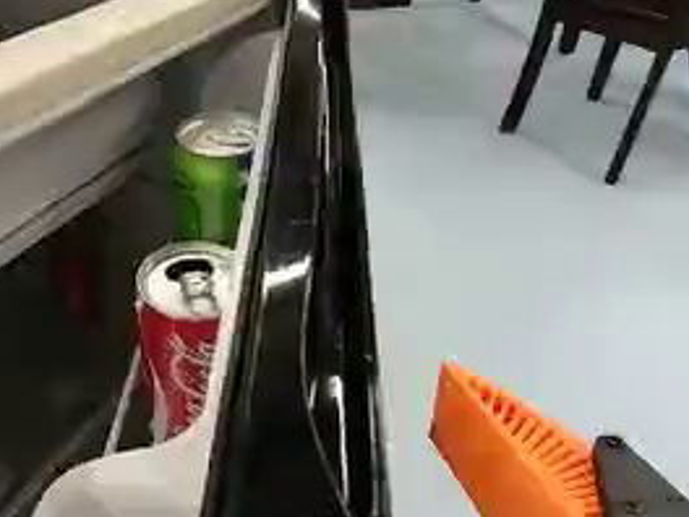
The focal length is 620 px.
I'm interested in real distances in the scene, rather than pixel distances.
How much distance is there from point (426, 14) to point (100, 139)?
9.168 feet

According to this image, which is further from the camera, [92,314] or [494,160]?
[494,160]

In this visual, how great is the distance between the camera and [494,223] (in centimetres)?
166.6

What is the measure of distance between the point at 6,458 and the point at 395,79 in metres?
2.06

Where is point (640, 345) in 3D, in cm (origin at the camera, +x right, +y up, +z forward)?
(55.0, -16.7, 137.4)

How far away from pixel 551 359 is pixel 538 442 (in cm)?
120.5

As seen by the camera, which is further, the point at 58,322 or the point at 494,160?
the point at 494,160

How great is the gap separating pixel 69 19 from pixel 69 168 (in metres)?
0.13

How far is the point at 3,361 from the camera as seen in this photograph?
0.62m

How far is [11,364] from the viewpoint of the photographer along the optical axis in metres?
0.63

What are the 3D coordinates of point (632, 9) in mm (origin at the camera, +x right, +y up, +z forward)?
(700, 626, 1746)

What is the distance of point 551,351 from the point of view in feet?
4.34

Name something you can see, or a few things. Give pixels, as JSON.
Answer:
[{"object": "green can", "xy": [215, 176]}, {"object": "red can", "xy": [183, 327]}]

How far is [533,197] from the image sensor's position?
5.865 feet

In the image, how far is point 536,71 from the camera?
2007 millimetres

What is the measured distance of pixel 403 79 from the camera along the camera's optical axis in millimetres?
2364

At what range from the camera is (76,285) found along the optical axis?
2.113 ft
